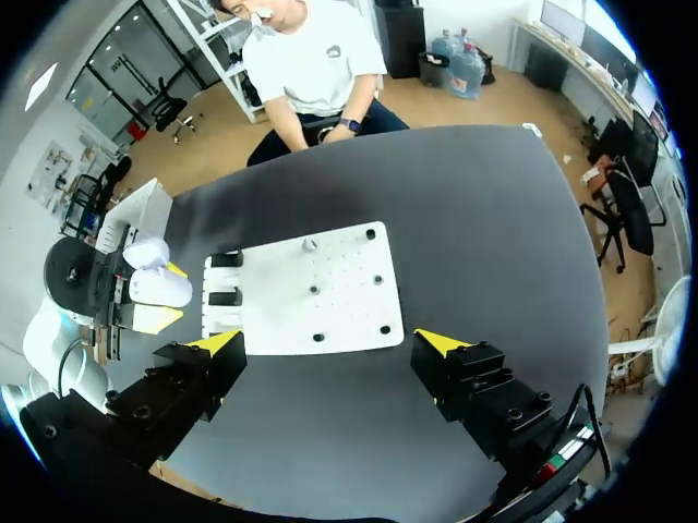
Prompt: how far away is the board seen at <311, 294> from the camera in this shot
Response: 29 cm

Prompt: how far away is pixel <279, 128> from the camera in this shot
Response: 67 cm

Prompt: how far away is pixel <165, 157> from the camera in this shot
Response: 210 cm

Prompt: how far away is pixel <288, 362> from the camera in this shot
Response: 27 cm

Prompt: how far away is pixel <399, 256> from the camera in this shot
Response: 29 cm

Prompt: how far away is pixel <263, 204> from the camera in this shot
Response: 37 cm

